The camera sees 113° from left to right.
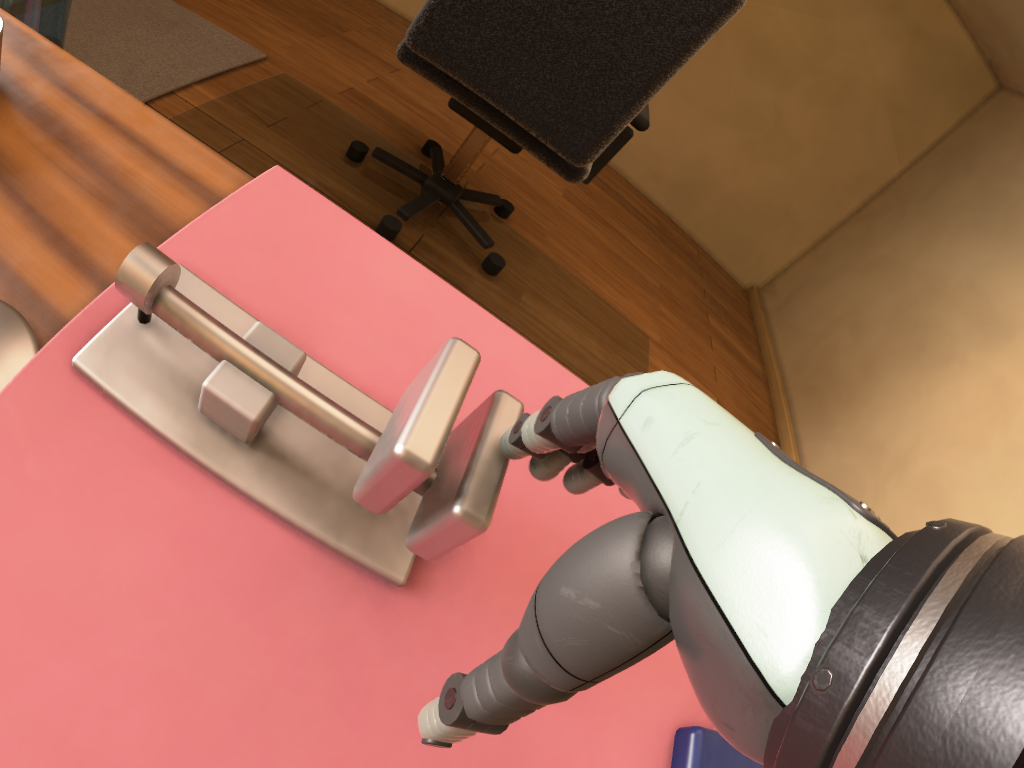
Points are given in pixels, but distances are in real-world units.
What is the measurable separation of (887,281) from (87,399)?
133.82 inches

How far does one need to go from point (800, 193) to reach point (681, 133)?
0.958m

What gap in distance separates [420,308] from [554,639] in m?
0.284

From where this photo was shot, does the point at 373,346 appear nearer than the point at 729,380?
Yes

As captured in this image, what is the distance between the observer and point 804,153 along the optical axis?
2.912 m

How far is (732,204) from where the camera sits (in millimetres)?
3313

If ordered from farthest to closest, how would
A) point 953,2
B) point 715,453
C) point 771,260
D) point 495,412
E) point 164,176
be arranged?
point 771,260
point 953,2
point 164,176
point 495,412
point 715,453

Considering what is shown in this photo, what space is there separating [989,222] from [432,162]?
291.8cm

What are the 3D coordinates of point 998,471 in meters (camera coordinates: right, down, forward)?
(1.920, 0.345, 1.395)

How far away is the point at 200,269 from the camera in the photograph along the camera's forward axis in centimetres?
26.0

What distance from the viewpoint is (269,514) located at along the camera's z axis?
21.9cm

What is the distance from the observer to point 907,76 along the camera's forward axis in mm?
2300

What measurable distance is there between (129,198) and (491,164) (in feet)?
7.282

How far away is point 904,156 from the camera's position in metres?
2.662

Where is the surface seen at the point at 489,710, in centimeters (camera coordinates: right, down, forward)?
(-0.6, 8.5, 11.8)

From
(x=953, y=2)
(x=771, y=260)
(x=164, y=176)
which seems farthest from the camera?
(x=771, y=260)

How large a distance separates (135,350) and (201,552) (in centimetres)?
10.5

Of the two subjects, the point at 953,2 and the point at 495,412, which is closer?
the point at 495,412

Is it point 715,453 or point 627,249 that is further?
point 627,249

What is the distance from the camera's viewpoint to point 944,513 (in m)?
1.546

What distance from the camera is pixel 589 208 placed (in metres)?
2.667

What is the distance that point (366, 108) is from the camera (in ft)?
6.346

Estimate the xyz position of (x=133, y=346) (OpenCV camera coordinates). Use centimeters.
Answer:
(-18.7, -1.9, 20.9)
